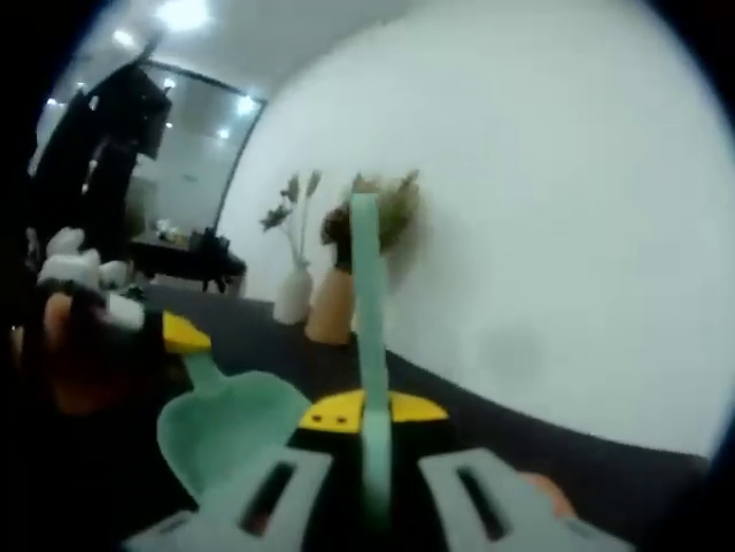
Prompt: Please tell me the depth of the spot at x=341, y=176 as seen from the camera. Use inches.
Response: ~27.3 in

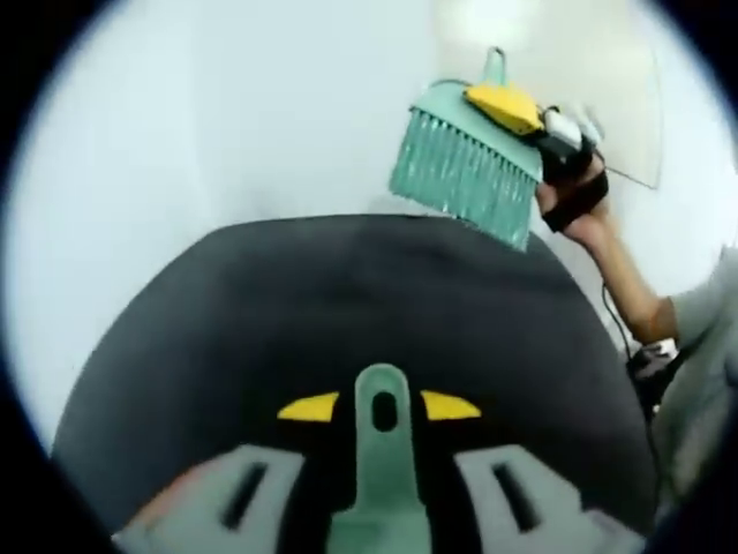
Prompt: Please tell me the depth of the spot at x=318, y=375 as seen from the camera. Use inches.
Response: ~6.6 in

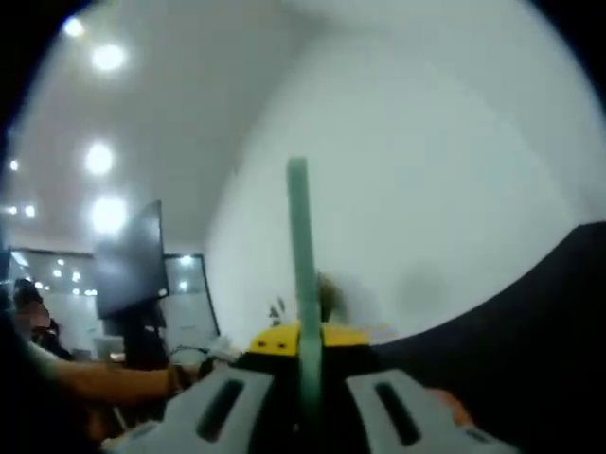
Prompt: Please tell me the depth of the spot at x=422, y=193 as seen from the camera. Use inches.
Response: ~21.0 in

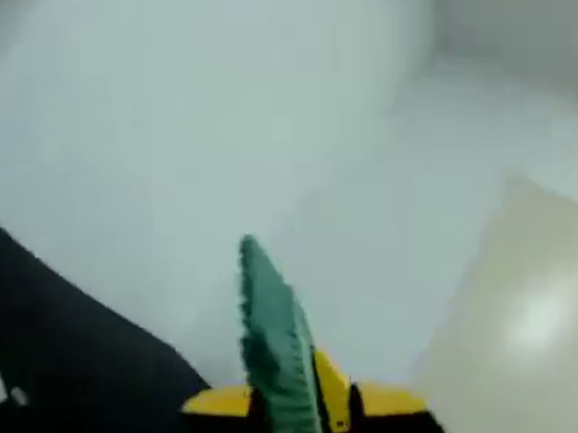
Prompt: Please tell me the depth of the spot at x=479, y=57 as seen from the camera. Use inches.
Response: ~44.5 in

